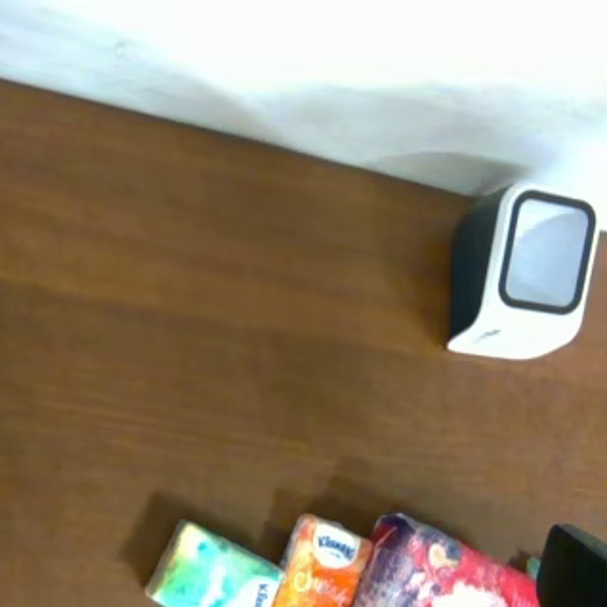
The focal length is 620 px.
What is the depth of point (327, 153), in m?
0.509
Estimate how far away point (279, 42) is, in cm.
39.2
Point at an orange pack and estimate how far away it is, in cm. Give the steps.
Location: (327, 552)
Opposite edges: (286, 570), (354, 594)
Size in pixels = √((354 - 286)² + (594 - 570)²) = 72 px
True size ≈ 5.0 cm
Distance = focal length × true size / size in pixels = 620 × 5.0 / 72 = 43.1 cm
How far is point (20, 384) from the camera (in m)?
0.414
